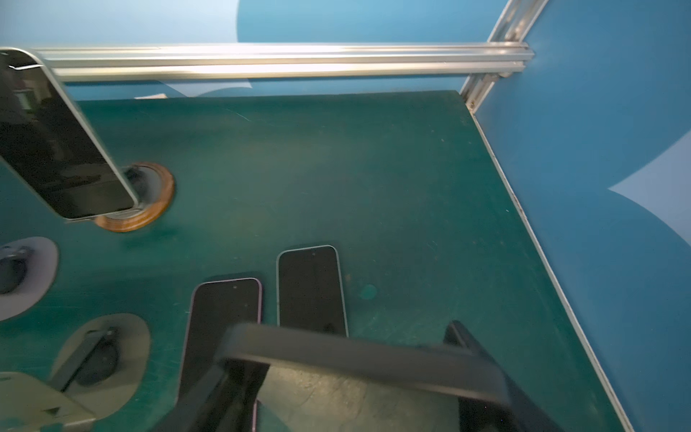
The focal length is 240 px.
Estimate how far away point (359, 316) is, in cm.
26.8
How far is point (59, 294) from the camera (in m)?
0.255
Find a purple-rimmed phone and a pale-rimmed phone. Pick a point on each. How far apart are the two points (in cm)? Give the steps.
Purple-rimmed phone: at (224, 318), depth ≈ 25.3 cm
Pale-rimmed phone: at (310, 288), depth ≈ 27.4 cm
Offset across the image ≈ 9.0 cm
Depth offset = 27.4 - 25.3 = 2.1 cm
Straight-line distance = √(offset across the image² + depth offset²) = √(9.0² + 2.1²) = 9.2 cm
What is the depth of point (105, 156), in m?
0.224
